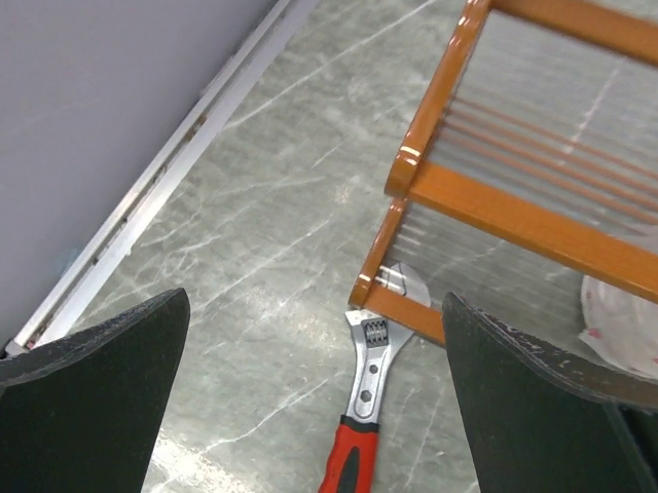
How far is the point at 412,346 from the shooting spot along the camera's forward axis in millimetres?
351

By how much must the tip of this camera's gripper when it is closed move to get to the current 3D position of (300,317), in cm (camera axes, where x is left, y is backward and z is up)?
(1.8, -21.0, -3.9)

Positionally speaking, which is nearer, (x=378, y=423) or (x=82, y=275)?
(x=378, y=423)

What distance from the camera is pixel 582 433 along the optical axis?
67mm

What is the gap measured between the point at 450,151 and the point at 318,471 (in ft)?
0.94

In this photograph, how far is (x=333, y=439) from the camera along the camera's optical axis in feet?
1.10

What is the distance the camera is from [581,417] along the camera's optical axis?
0.220 feet

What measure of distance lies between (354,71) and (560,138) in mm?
197

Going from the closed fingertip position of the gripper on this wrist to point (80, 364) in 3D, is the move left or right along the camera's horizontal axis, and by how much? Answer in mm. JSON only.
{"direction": "left", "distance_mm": 43}

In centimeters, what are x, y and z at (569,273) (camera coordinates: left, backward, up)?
(-19.7, -36.0, -2.2)

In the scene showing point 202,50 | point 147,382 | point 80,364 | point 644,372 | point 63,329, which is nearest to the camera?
point 80,364

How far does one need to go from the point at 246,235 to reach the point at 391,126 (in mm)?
162

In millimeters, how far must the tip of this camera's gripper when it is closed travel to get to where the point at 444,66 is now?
137

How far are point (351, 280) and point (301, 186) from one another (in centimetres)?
9.4

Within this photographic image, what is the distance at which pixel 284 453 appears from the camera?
1.092ft

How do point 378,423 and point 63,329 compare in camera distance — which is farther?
point 63,329

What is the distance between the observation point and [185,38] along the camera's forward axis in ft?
1.30

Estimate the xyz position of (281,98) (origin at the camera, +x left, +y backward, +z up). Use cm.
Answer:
(4.4, -41.4, 13.8)

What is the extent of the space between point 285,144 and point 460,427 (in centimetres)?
27.7

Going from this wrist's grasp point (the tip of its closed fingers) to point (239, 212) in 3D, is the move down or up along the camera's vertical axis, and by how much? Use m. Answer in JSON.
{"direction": "up", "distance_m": 0.048}

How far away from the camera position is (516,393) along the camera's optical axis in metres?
0.09

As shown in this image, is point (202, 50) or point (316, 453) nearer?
point (316, 453)

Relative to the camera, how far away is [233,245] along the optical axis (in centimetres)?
37.8

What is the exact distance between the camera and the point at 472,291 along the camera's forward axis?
0.36 metres

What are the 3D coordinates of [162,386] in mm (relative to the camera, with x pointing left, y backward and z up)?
(48, -127, -40)

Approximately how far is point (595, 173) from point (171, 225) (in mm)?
372

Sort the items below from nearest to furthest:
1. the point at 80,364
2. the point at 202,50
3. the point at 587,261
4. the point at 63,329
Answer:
the point at 80,364 → the point at 587,261 → the point at 63,329 → the point at 202,50
